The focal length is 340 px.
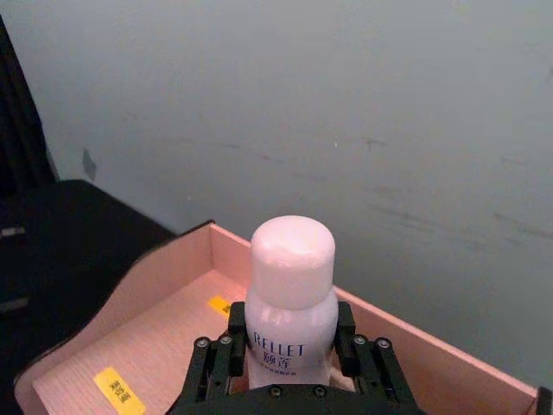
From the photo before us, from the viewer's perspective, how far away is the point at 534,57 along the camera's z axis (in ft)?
0.67

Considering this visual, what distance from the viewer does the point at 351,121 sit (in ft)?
0.97

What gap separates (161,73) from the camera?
1.452 feet

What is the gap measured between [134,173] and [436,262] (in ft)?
1.65

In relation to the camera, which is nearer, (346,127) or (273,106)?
(346,127)

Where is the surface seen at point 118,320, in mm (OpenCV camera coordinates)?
(-130, 95, 284)

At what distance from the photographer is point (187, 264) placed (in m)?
0.33

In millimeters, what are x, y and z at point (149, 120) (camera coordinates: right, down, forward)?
(-186, -130, 503)

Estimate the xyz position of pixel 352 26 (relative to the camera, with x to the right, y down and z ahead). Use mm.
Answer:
(61, -142, 265)

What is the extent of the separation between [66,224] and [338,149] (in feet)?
1.69

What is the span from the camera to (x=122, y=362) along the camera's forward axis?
257 millimetres

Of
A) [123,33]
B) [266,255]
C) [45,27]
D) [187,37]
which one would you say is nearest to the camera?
[266,255]

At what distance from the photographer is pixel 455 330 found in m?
0.31

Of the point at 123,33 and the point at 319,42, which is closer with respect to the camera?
the point at 319,42

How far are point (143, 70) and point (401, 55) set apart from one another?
35.4 cm

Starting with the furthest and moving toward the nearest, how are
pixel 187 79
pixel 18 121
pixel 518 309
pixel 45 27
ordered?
pixel 18 121 > pixel 45 27 > pixel 187 79 > pixel 518 309

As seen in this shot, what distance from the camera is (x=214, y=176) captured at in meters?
0.45

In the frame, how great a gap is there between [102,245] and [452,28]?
535mm

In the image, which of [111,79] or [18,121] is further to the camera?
[18,121]

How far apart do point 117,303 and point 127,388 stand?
68mm

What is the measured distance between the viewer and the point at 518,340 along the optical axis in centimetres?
27.4

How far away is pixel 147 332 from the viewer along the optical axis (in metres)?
0.28

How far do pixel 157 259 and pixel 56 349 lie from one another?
9.7 cm
